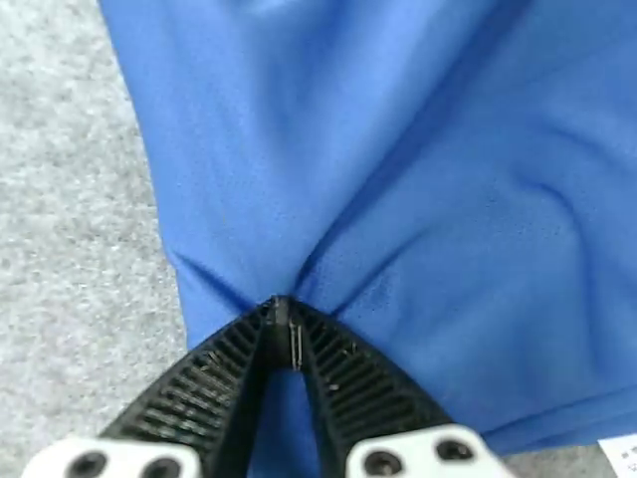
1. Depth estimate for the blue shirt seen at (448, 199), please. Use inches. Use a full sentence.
From where the picture was taken, the blue shirt seen at (448, 199) is about 4.9 in away.
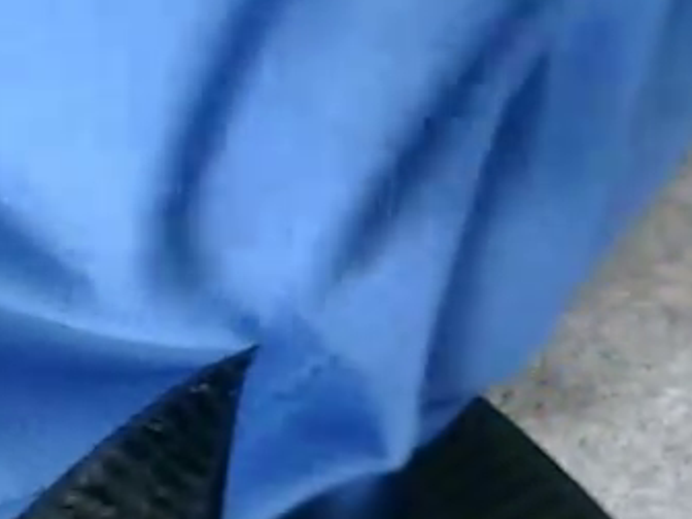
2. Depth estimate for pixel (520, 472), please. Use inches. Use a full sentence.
From where the picture was taken, pixel (520, 472) is about 4.0 in away.
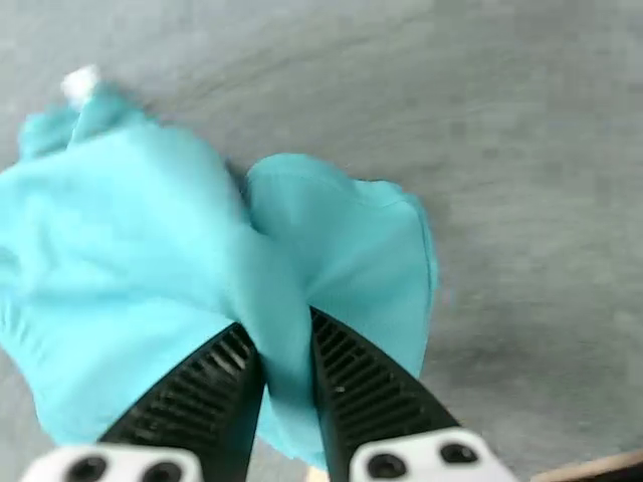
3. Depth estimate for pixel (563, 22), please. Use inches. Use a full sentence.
From where the picture was taken, pixel (563, 22) is about 8.6 in away.
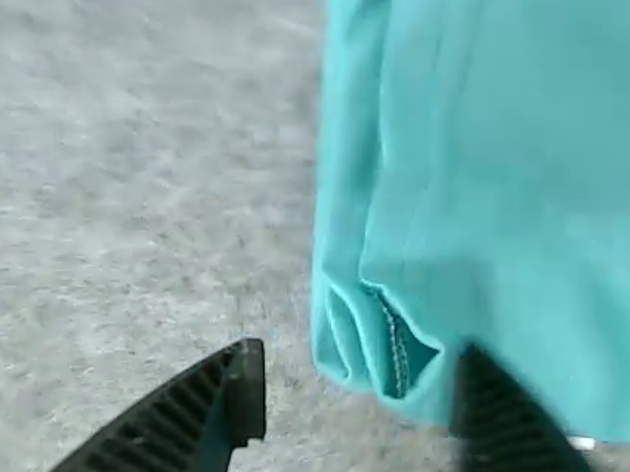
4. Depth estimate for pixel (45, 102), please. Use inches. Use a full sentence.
From where the picture was taken, pixel (45, 102) is about 5.7 in away.
